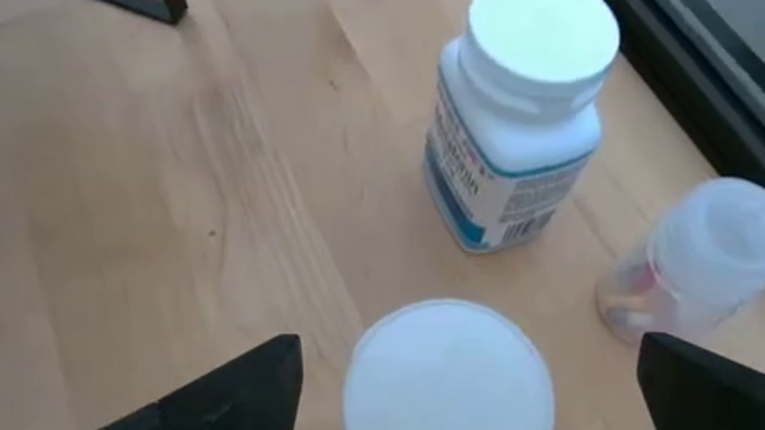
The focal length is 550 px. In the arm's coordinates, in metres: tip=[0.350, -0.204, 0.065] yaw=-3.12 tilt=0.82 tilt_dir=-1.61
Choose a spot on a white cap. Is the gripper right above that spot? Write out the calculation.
White cap: at (445, 387)
Going straight down, the gripper lands at: (463, 363)
Gap right in the picture ≈ -0.004 m
Gap up in the picture ≈ -0.005 m
Picture right, in the arm's axes = (cos(yaw), sin(yaw)) = (cos(-3.12), sin(-3.12)) = (-1.000, -0.022)
Picture up, in the arm's axes = (-sin(yaw), cos(yaw)) = (0.022, -1.000)
Move = gap right × picture right + gap up × picture up = -0.004 × (-1.000, -0.022) + (-0.005) × (0.022, -1.000) = (0.004, 0.005) m
New position = tip + move = (0.350, -0.204) + (0.004, 0.005) = (0.354, -0.199) m
Length of the move = √(0.004² + 0.005²) = 0.006 m
Lined up (within 0.02 m)? 0.006 < 0.02, so yes
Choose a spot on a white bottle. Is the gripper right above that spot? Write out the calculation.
White bottle: at (513, 139)
Going straight down, the gripper lands at: (463, 363)
Gap right in the picture ≈ 0.015 m
Gap up in the picture ≈ 0.063 m
Picture right, in the arm's axes = (cos(yaw), sin(yaw)) = (cos(-3.12), sin(-3.12)) = (-1.000, -0.022)
Picture up, in the arm's axes = (-sin(yaw), cos(yaw)) = (0.022, -1.000)
Move = gap right × picture right + gap up × picture up = 0.015 × (-1.000, -0.022) + 0.063 × (0.022, -1.000) = (-0.014, -0.063) m
New position = tip + move = (0.350, -0.204) + (-0.014, -0.063) = (0.336, -0.267) m
Length of the move = √((-0.014)² + (-0.063)²) = 0.065 m
Lined up (within 0.02 m)? 0.065 ≥ 0.02, so no
